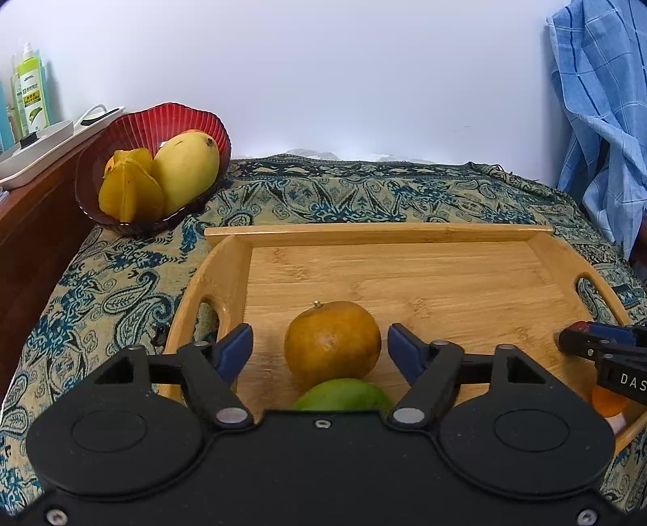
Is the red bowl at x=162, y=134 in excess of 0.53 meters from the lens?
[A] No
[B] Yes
A
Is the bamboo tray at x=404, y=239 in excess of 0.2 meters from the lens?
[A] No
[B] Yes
B
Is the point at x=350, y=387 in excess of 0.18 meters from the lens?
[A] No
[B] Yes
A
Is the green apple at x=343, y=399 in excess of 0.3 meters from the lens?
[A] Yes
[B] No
B
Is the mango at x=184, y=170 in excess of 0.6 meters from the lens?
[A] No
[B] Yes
A
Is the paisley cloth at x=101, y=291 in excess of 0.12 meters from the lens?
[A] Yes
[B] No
A
